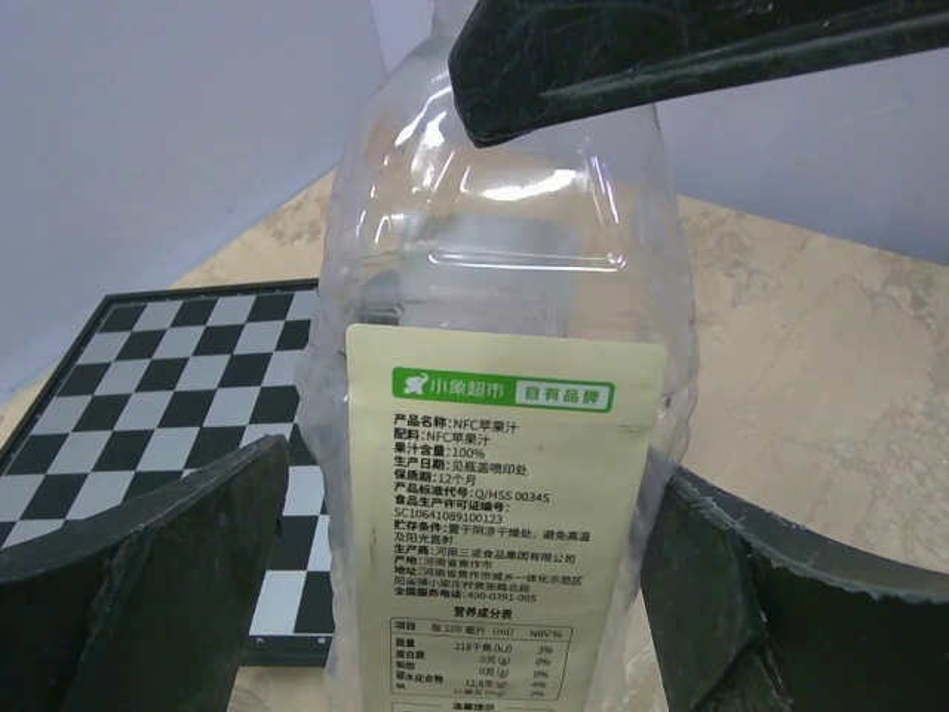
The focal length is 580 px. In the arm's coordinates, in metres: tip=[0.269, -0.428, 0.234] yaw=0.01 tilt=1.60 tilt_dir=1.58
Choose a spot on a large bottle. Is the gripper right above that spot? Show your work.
Large bottle: at (504, 267)
Where the gripper would land: (451, 456)
Error right in the picture ≈ 0.021 m
Error up in the picture ≈ -0.002 m
Picture right, in the arm's axes = (cos(yaw), sin(yaw)) = (cos(0.01), sin(0.01)) = (1.000, 0.010)
Picture up, in the arm's axes = (-sin(yaw), cos(yaw)) = (-0.010, 1.000)
Move = error right × picture right + error up × picture up = 0.021 × (1.000, 0.010) + (-0.002) × (-0.010, 1.000) = (0.021, -0.002) m
Goal = tip + move = (0.269, -0.428) + (0.021, -0.002) = (0.290, -0.430) m
Distance to move = √(0.021² + (-0.002)²) = 0.021 m
Lined up (within 0.02 m)? 0.021 ≥ 0.02, so no
